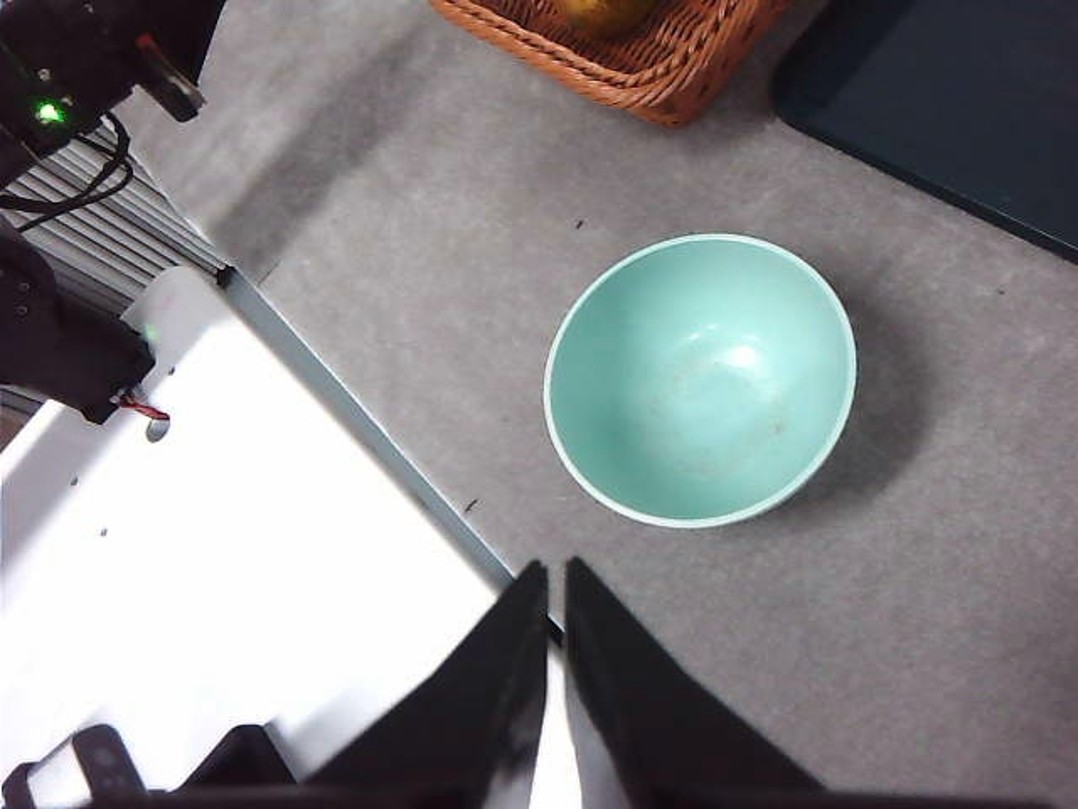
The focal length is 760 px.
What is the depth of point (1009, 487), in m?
0.284
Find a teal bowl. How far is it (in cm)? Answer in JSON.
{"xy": [701, 366], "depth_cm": 34.3}
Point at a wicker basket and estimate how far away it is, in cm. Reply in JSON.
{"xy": [671, 66], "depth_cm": 33.4}
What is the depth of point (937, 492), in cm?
29.3
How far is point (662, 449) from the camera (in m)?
0.338
